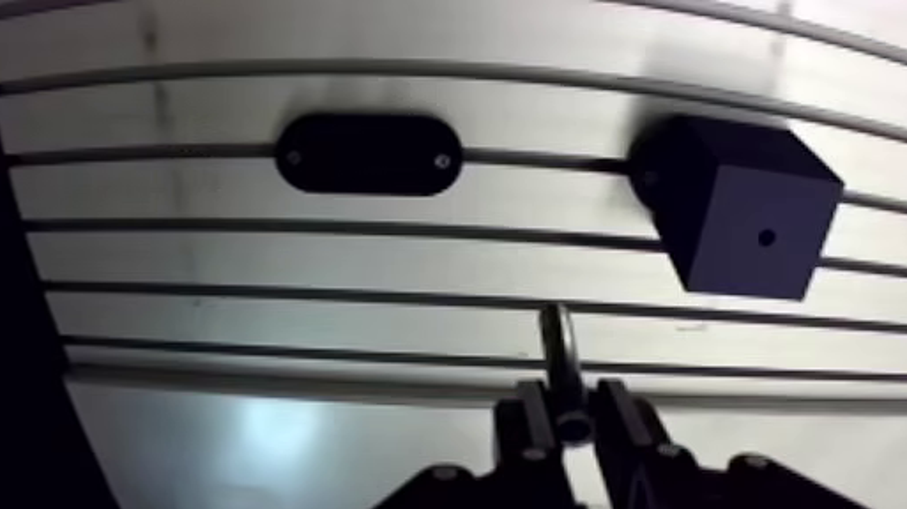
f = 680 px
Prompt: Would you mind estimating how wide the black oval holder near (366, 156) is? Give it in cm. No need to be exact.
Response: 4 centimeters wide.

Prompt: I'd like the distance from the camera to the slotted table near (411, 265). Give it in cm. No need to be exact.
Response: About 42 centimeters.

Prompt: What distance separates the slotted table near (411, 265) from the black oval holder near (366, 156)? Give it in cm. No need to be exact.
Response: roughly 9 centimeters

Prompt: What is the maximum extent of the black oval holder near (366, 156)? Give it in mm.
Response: About 105 millimeters.

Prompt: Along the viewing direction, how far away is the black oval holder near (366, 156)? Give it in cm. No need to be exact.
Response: It's about 35 centimeters away.

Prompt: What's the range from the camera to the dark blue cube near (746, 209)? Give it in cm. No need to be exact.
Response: The dark blue cube near (746, 209) sits about 31 centimeters away.

